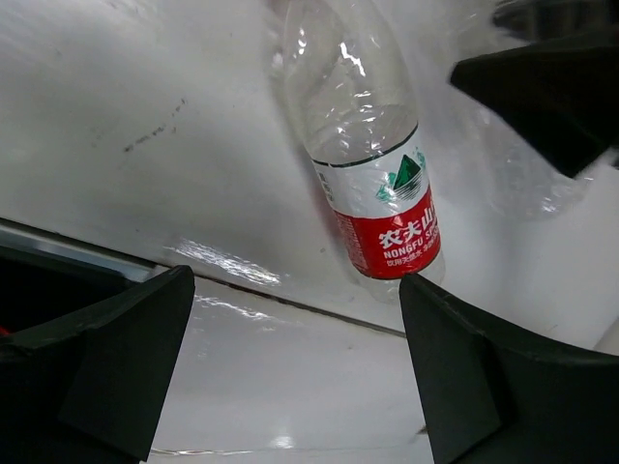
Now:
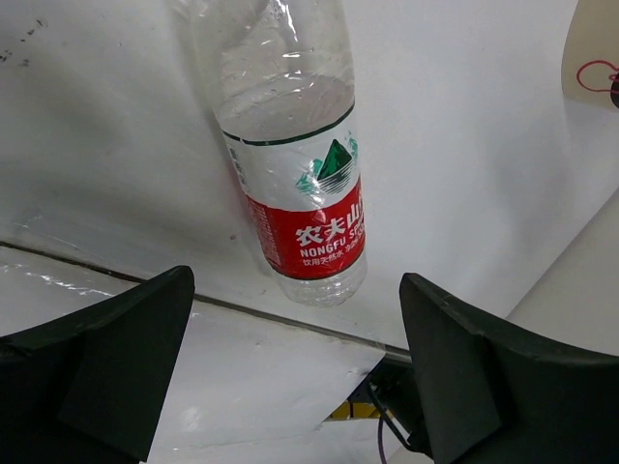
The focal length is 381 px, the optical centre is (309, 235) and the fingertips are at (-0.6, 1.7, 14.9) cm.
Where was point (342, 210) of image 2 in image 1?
[417, 214]
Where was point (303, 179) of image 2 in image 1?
[381, 190]
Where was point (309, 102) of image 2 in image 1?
[381, 128]
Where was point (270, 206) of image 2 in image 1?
[355, 216]
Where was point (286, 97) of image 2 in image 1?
[361, 126]
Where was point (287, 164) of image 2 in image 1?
[367, 179]
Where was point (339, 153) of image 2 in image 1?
[410, 165]
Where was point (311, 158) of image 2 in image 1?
[387, 172]
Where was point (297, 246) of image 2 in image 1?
[380, 248]
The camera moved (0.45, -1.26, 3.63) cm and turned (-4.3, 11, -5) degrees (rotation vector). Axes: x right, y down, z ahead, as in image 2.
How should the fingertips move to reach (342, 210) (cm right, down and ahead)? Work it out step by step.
Match in image 1: (417, 214)
Lens distortion: small
Corrected for the turn = (417, 214) rotated by (4.3, -11, 5) degrees = (344, 192)
Parallax in y = 192 - 210 = -18 px
Pixels from centre = 192 - 235 = -43 px
Depth = (focal length * move down - pixels from centre * move ahead) / parallax = (381 * (-1.26) - (-43) * 3.63) / (-18) = (-480.06 - (-156.09)) / (-18) = -323.97 / (-18) = 18.0 cm
Right of the camera = (x - centre x) * depth / focal length = (342 - 309) * 18.0 / 381 = 1.6 cm
Down from the camera = (y - centre y) * depth / focal length = (210 - 235) * 18.0 / 381 = -1.2 cm
From the fingertips = (right, down, depth) - fingertips = (1.6, -1.2, 18.0) - (-0.6, 1.7, 14.9) = (2.2, -2.9, 3.1) cm
Would closing now pinch that exact spot? no
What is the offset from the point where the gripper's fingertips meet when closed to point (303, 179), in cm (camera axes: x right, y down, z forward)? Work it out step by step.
Match in image 1: (381, 190)
Lens distortion: small
Corrected for the turn = (381, 190) rotated by (4.3, -11, 5) degrees = (312, 165)
Parallax in y = 165 - 179 = -14 px
Pixels from centre = 165 - 235 = -70 px
Depth = (focal length * move down - pixels from centre * move ahead) / parallax = (381 * (-1.26) - (-70) * 3.63) / (-14) = (-480.06 - (-254.1)) / (-14) = -225.96 / (-14) = 16.1 cm
Right of the camera = (x - centre x) * depth / focal length = (303 - 309) * 16.1 / 381 = -0.3 cm
Down from the camera = (y - centre y) * depth / focal length = (179 - 235) * 16.1 / 381 = -2.4 cm
From the fingertips = (right, down, depth) - fingertips = (-0.3, -2.4, 16.1) - (-0.6, 1.7, 14.9) = (0.3, -4.1, 1.2) cm
Would closing now pinch that exact spot? no
